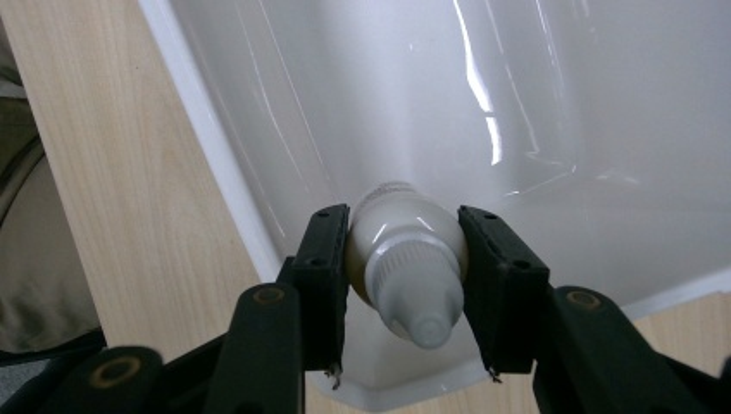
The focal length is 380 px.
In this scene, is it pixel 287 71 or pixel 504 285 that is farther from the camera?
pixel 287 71

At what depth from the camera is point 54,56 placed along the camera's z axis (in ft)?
0.69

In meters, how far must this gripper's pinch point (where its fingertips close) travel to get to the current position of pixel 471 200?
0.14

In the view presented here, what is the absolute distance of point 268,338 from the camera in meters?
0.06

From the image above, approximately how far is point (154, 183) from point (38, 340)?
274 mm

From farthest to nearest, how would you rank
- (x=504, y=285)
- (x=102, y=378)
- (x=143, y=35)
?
(x=143, y=35) > (x=504, y=285) > (x=102, y=378)

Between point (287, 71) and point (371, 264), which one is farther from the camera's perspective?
point (287, 71)

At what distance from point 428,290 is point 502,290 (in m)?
0.01

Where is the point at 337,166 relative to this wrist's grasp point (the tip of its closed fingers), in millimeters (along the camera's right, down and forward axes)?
(-26, -31, 118)

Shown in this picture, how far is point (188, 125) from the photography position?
0.22 metres

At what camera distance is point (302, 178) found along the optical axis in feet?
0.76

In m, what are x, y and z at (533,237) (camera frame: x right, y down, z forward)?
(0.107, 0.019, 0.236)

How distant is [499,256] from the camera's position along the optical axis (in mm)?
79

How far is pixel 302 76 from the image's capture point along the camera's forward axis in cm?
22.0

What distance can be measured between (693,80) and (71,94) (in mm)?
370

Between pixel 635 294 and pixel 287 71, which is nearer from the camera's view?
pixel 635 294

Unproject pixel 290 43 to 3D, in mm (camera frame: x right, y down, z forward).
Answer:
(-43, -94, 217)

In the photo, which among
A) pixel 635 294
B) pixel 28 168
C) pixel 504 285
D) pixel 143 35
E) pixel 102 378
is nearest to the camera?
pixel 102 378

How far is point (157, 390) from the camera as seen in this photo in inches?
2.16

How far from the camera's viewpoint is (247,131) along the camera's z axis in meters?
0.22

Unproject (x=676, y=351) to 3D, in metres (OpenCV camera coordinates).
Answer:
(0.223, 0.103, 0.266)

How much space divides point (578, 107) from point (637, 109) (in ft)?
0.12

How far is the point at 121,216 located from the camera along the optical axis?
0.755ft

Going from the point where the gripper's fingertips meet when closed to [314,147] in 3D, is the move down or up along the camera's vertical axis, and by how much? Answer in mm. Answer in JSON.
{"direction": "up", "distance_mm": 42}

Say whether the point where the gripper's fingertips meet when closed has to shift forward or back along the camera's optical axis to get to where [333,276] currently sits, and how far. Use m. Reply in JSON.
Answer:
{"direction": "back", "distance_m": 0.037}

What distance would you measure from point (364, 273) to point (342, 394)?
4.9 centimetres

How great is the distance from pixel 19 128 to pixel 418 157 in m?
0.34
